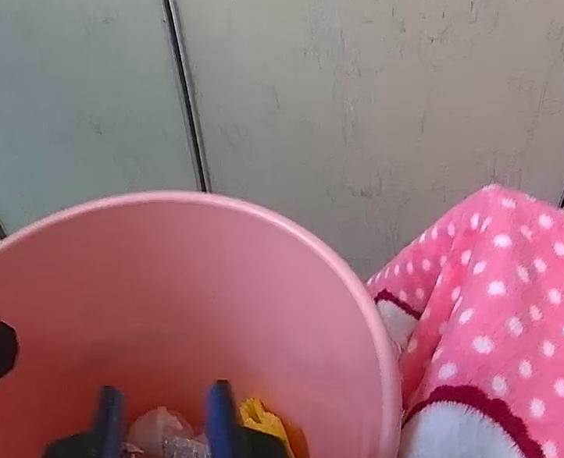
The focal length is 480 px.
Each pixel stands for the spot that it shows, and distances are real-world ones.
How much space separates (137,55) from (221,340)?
0.295 meters

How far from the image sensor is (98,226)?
0.797 ft

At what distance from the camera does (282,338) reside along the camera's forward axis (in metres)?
0.263

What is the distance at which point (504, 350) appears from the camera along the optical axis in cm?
16.9

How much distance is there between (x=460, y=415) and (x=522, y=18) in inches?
12.90

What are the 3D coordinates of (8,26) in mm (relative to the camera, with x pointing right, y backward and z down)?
(-277, -425, -230)

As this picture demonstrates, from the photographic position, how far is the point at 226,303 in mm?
273

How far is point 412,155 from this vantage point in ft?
1.481

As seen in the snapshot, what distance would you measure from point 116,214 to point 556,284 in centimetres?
22.2

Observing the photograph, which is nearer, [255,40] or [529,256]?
[529,256]

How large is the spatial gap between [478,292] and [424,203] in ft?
1.002

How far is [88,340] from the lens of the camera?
0.911 feet

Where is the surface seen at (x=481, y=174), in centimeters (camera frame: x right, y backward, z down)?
(19.9, -44.4, -5.6)

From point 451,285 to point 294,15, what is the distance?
10.42 inches

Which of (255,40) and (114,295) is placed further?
(255,40)

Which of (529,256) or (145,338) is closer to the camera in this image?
(529,256)

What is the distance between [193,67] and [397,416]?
377 mm

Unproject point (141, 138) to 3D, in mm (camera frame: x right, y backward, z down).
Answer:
(-150, -505, -101)

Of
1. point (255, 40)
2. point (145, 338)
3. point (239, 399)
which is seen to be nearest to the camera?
point (145, 338)

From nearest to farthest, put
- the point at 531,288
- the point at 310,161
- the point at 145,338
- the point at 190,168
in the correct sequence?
the point at 531,288, the point at 145,338, the point at 310,161, the point at 190,168

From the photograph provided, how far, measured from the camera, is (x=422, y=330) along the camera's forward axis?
23.6 centimetres

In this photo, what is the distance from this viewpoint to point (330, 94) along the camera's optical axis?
429 millimetres

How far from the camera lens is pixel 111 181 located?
560mm
